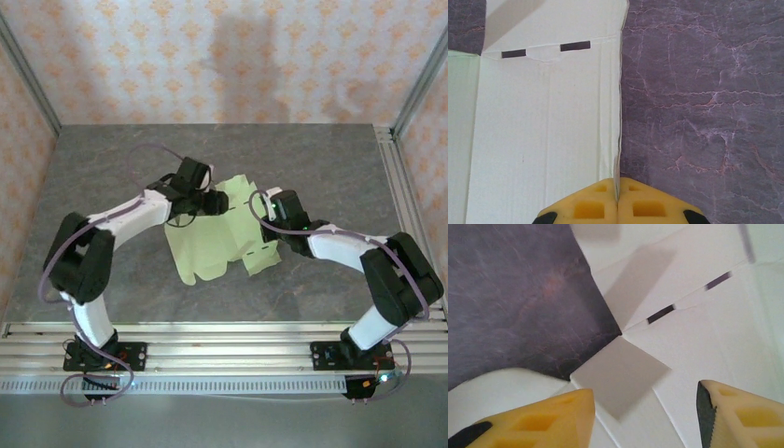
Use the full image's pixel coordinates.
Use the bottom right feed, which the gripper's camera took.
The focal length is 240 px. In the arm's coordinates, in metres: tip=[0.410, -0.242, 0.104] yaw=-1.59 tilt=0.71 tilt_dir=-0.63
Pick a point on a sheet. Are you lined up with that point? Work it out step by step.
Sheet: pixel (719, 316)
Going straight down, the gripper lands at: (617, 378)
Gap right in the picture ~ 0.076 m
Gap up in the picture ~ 0.033 m
Picture right, in the arm's axes = (cos(yaw), sin(yaw)) = (cos(-1.59), sin(-1.59)) = (-0.019, -1.000)
Picture up, in the arm's axes = (-sin(yaw), cos(yaw)) = (1.000, -0.019)
Move = gap right * picture right + gap up * picture up = 0.076 * (-0.019, -1.000) + 0.033 * (1.000, -0.019) = (0.032, -0.077) m
Goal = tip + move = (0.410, -0.242) + (0.032, -0.077) = (0.442, -0.319) m
Distance to move = sqrt(0.032**2 + (-0.077)**2) = 0.083 m
Lined up (within 0.02 m)? 0.083 >= 0.02, so no
